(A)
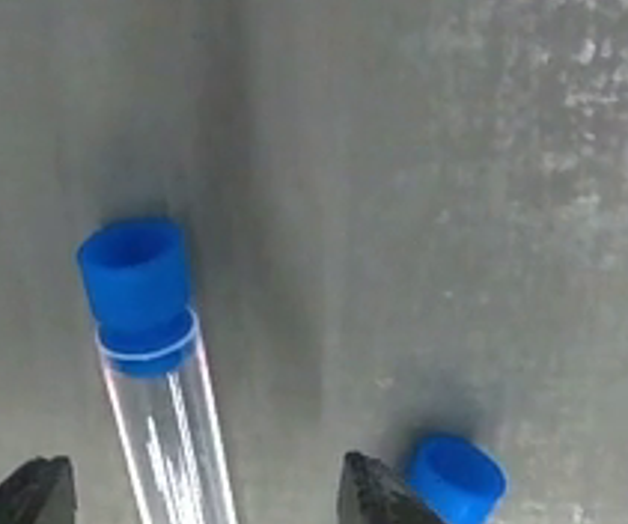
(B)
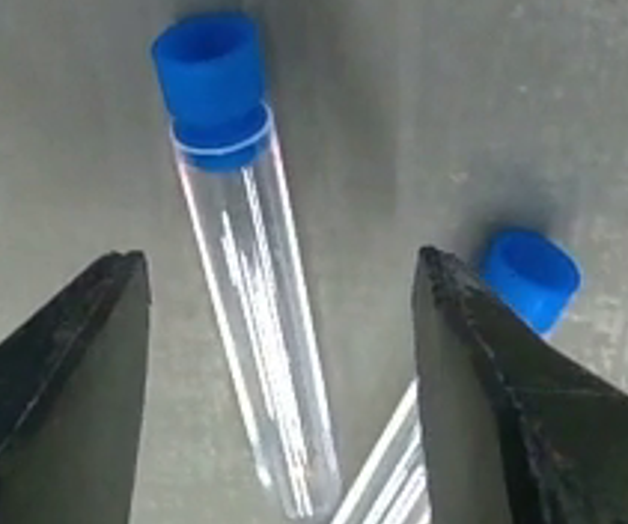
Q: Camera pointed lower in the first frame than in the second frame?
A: no
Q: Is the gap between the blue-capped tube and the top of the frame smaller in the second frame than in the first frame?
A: yes
